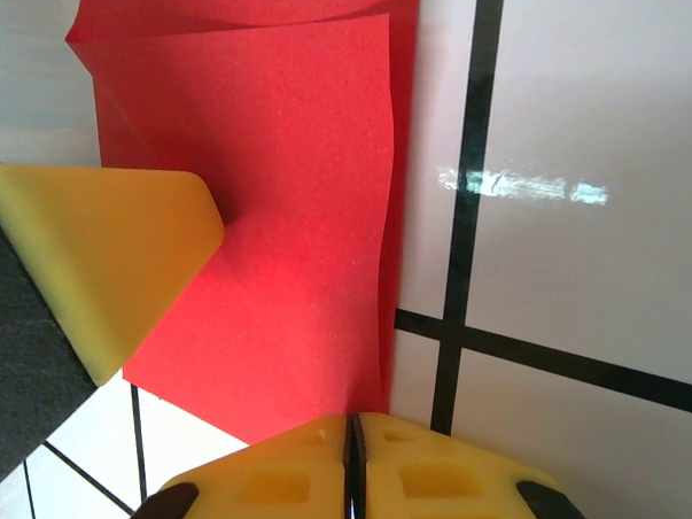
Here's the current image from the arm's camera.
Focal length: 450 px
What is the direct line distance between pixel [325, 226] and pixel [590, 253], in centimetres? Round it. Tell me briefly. A string stretched from pixel [325, 226] to pixel [590, 253] would measure 4 centimetres.
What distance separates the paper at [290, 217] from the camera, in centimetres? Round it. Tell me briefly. The range from the camera to the paper at [290, 217] is 9 centimetres.
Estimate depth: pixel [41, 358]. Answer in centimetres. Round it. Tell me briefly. The camera sees pixel [41, 358] at a depth of 6 centimetres.
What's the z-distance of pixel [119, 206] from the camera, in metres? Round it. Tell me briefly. From the viewpoint of this photo, pixel [119, 206] is 0.07 metres away.
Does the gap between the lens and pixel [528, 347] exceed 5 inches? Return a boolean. false
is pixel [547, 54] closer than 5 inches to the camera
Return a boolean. true
